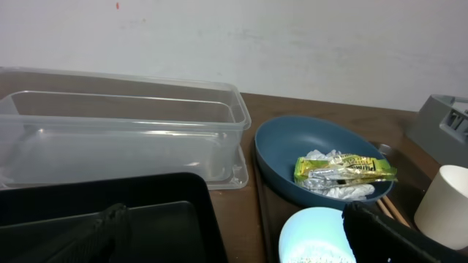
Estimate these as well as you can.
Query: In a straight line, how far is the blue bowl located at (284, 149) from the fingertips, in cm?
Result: About 32.6 centimeters.
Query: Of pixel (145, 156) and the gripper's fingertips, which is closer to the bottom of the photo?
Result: The gripper's fingertips.
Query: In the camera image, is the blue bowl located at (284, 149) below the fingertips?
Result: No.
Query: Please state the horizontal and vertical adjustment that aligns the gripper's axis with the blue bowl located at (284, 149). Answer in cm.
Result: Right 8.4 centimeters, then down 13.5 centimeters.
